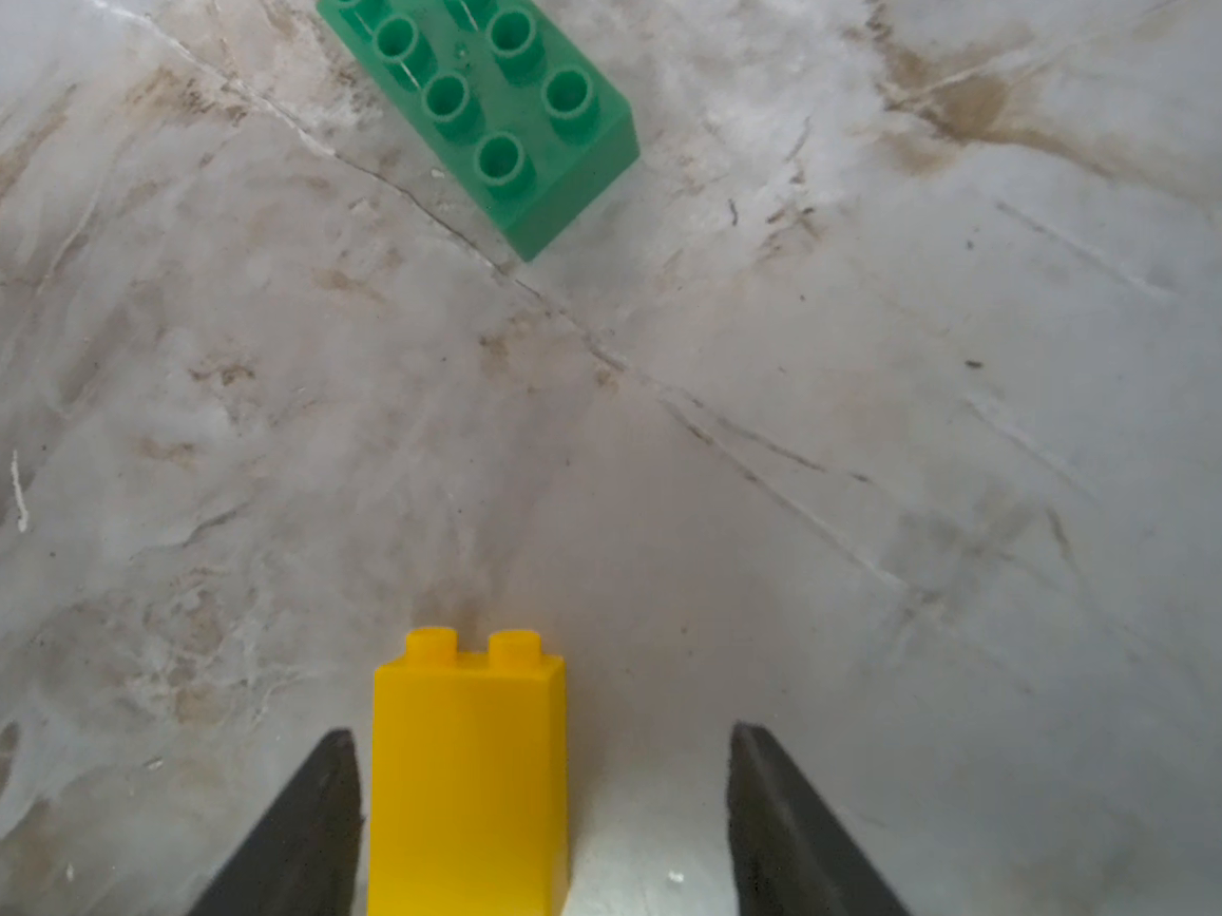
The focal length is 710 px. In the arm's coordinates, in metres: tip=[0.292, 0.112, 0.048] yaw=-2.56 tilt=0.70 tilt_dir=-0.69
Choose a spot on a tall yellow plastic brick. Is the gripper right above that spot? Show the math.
Tall yellow plastic brick: at (470, 797)
Going straight down, the gripper lands at: (600, 703)
Offset right in the image ≈ -0.019 m
Offset up in the image ≈ -0.011 m
Image right, in the arm's axes = (cos(yaw), sin(yaw)) = (cos(-2.56), sin(-2.56)) = (-0.836, -0.549)
Image up, in the arm's axes = (-sin(yaw), cos(yaw)) = (0.549, -0.836)
Move = offset right * image right + offset up * image up = -0.019 * (-0.836, -0.549) + (-0.011) * (0.549, -0.836) = (0.010, 0.020) m
Goal = tip + move = (0.292, 0.112) + (0.010, 0.020) = (0.302, 0.132) m
Distance to move = sqrt(0.010^2 + 0.020^2) = 0.022 m
Lined up (within 0.02 m)? 0.022 >= 0.02, so no
